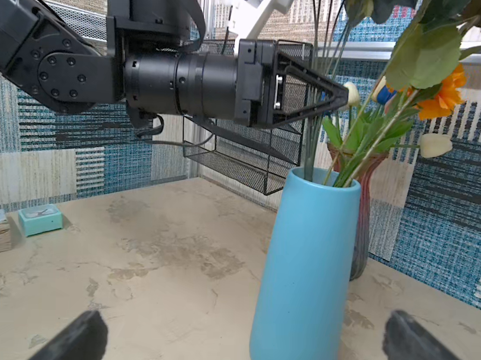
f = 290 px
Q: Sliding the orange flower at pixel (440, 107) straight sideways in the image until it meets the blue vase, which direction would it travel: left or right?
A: left
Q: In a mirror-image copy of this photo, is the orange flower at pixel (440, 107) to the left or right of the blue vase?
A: left
